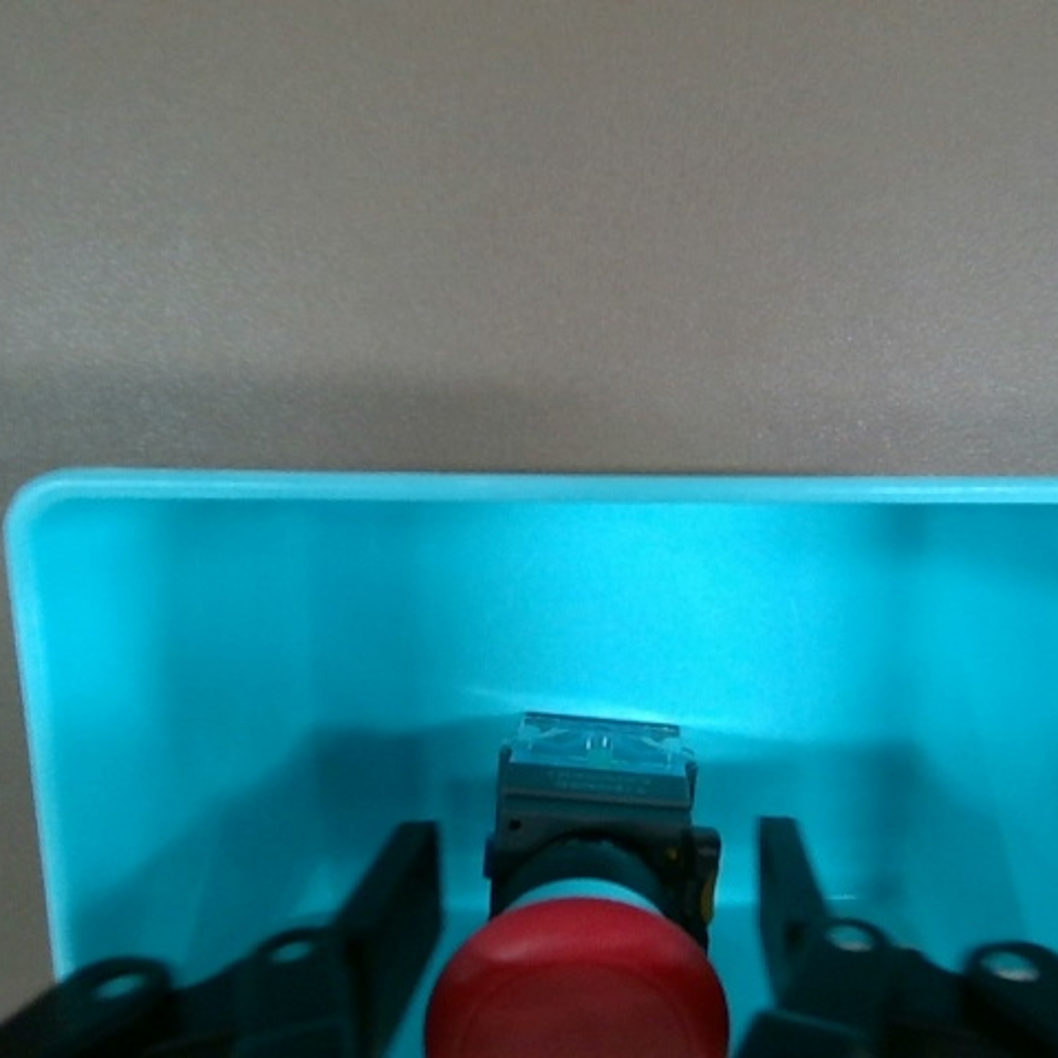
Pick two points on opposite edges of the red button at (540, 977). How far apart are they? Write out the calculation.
Real span ≈ 3.7 cm
Edge pixels: (441, 977), (717, 977)
Apparent span = 717 − 441 = 276 px
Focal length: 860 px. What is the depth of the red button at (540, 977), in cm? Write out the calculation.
Depth = focal length × real span / apparent span = 860 × 3.7 / 276 = 11.5 cm
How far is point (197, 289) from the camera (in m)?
0.166
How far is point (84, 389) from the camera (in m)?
0.168
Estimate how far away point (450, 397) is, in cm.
17.2
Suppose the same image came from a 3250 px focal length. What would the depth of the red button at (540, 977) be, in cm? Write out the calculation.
Depth = focal length × real span / apparent span = 3250 × 3.7 / 276 = 43.6 cm
